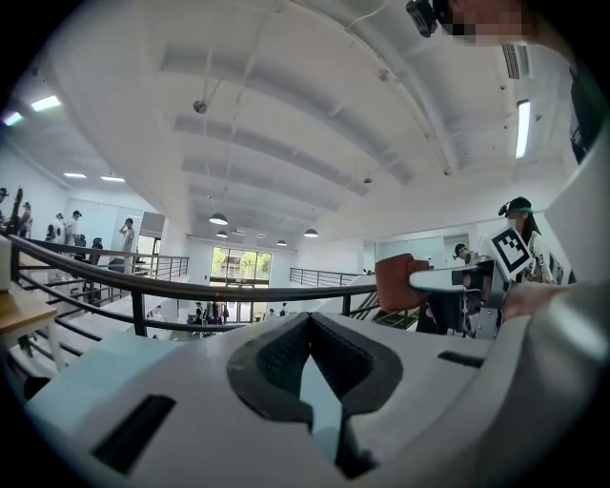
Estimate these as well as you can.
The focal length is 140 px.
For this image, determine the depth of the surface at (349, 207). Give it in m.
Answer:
about 5.309 metres
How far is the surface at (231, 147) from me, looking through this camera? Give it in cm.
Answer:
about 294.2 centimetres
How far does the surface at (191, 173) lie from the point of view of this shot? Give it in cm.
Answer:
about 353.4 centimetres
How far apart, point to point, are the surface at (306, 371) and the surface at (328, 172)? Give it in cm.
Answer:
about 434.5 centimetres
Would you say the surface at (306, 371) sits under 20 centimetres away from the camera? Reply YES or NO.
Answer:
NO
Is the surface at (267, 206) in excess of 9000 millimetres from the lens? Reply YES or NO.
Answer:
NO
